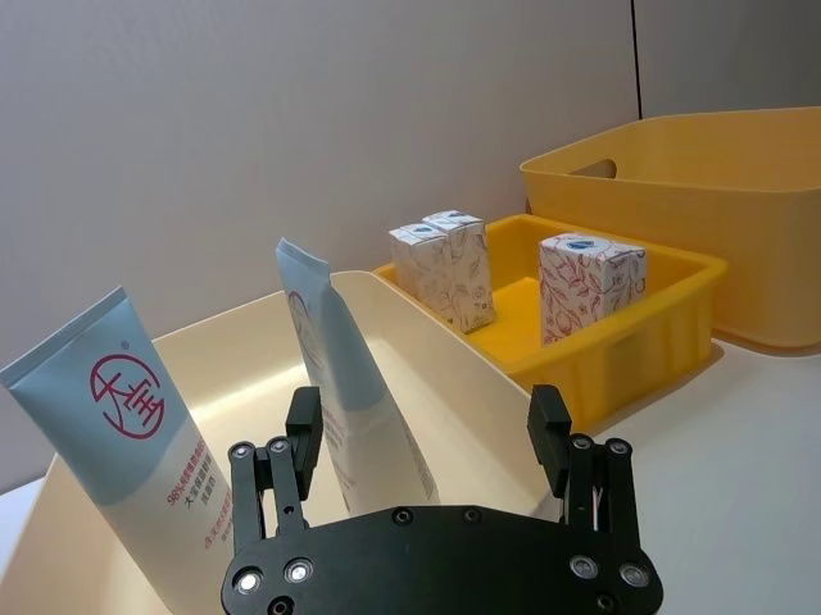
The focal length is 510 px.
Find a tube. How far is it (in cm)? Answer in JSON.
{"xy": [95, 387], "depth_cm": 19.5}
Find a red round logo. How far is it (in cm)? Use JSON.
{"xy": [123, 383], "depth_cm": 21.0}
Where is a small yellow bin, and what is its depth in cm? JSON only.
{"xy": [643, 346], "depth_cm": 31.6}
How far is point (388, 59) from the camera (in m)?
0.448
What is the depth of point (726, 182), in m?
0.515
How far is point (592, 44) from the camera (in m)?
0.521
